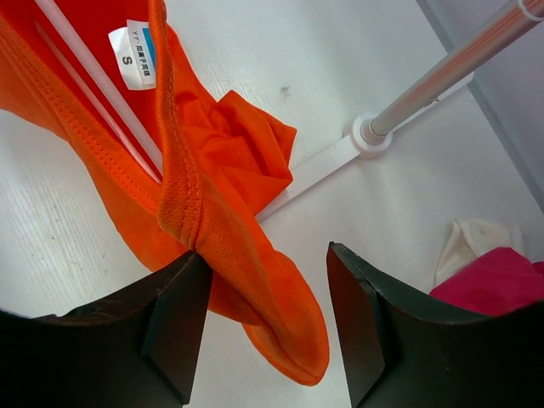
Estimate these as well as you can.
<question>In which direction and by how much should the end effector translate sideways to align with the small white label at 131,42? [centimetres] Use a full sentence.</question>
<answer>The lateral shift required before the jaws line up with the small white label at 131,42 is 5.4 cm to the left.</answer>
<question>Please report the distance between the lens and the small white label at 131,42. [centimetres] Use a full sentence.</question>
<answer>The camera sees the small white label at 131,42 at a depth of 12.8 cm.</answer>
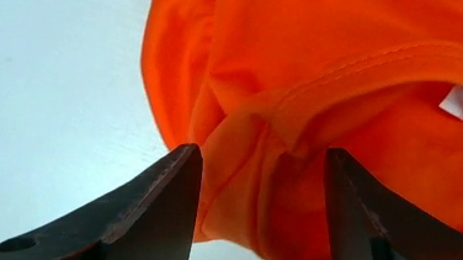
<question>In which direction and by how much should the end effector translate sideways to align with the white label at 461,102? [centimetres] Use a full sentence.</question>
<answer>The lateral shift required before the jaws line up with the white label at 461,102 is 6.9 cm to the right.</answer>
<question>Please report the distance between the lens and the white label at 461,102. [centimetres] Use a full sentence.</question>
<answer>The camera sees the white label at 461,102 at a depth of 16.6 cm.</answer>
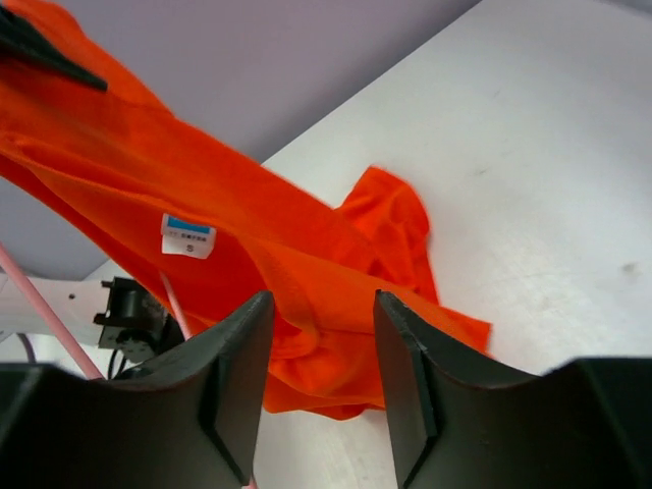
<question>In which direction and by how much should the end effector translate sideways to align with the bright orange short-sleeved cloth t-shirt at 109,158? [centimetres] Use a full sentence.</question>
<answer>The lateral shift required before the jaws line up with the bright orange short-sleeved cloth t-shirt at 109,158 is 10.9 cm to the left.</answer>
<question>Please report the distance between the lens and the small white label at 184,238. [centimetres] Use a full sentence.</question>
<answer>The camera sees the small white label at 184,238 at a depth of 20.3 cm.</answer>
